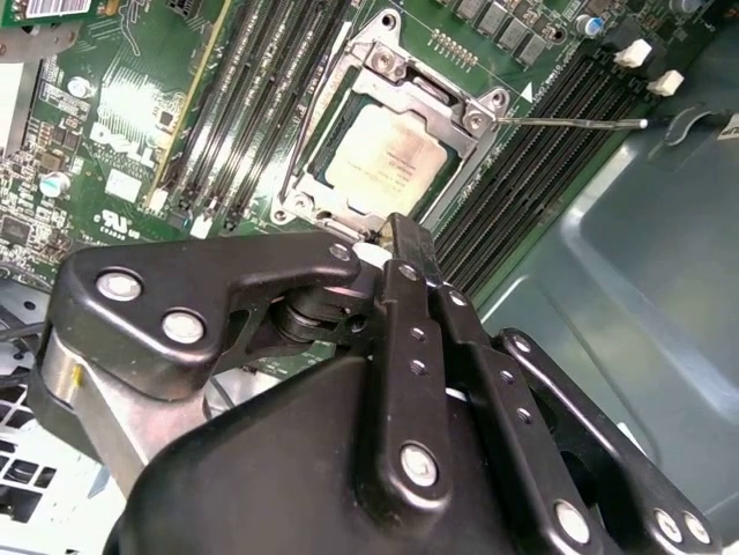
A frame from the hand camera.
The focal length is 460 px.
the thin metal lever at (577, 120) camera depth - 7.8 in
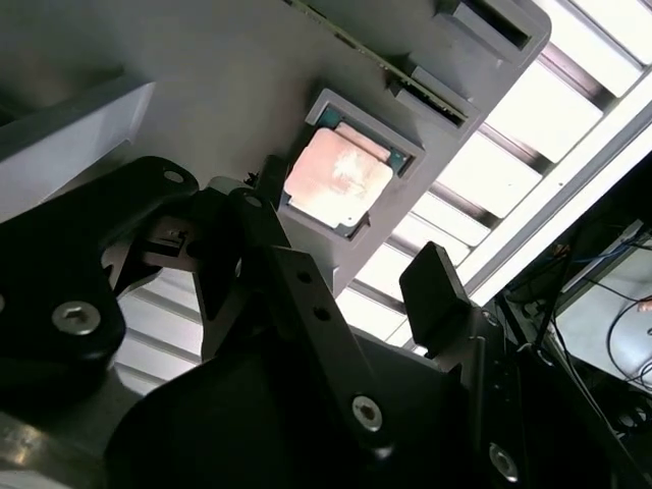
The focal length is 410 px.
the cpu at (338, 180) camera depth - 7.7 in
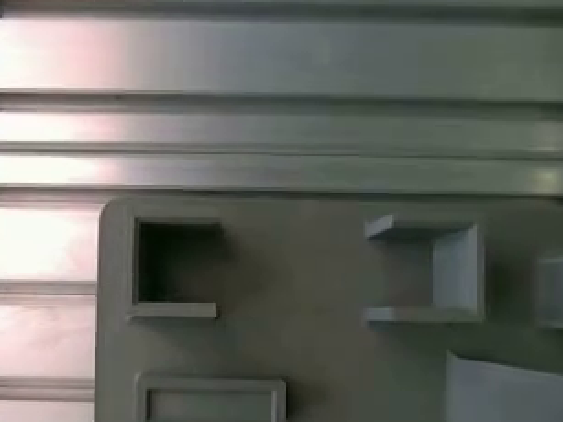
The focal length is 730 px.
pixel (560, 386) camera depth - 8.4 in
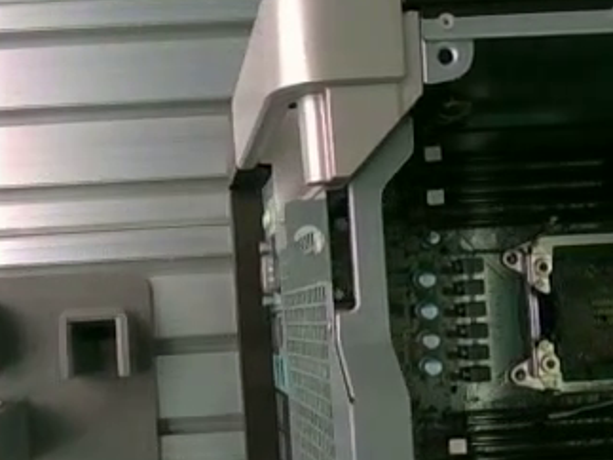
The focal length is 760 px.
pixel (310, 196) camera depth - 9.2 in
